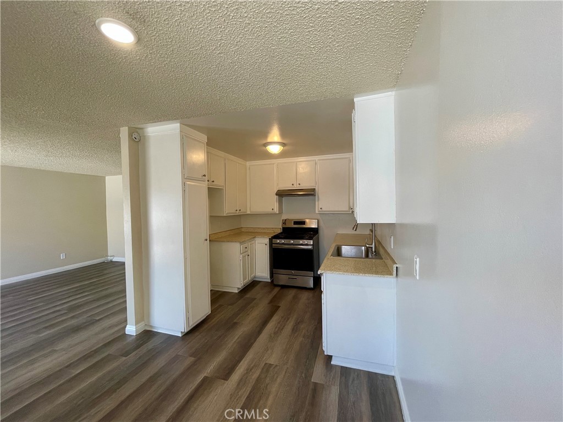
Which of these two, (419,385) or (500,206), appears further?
(419,385)

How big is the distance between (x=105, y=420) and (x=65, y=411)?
362 mm

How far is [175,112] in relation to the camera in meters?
2.03

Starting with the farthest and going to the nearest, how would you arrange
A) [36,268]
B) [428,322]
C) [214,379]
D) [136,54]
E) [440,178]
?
[36,268] > [214,379] > [136,54] > [428,322] > [440,178]

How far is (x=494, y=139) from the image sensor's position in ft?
1.72

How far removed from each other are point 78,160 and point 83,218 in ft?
7.66

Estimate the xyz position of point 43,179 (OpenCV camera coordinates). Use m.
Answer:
(-5.38, -0.70, 4.77)

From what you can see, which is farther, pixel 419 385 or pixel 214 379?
pixel 214 379

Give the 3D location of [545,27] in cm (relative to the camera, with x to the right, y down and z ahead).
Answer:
(48, -34, 39)

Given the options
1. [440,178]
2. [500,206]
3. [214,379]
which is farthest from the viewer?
[214,379]

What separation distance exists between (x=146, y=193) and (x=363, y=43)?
2.50 meters

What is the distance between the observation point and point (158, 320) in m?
2.46

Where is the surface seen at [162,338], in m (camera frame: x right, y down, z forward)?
(-1.33, 1.43, 2.36)

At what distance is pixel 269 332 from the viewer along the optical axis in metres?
2.42

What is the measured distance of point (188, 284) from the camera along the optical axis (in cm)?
239

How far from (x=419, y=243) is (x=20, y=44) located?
94.7 inches

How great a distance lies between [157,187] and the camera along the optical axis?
94.7 inches

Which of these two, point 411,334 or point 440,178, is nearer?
point 440,178

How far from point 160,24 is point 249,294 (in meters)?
3.36

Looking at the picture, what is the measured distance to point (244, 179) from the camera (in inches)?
169

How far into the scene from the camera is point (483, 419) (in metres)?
0.57

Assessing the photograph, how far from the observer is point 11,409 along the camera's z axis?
1.52 metres

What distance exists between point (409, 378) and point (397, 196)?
1219 mm
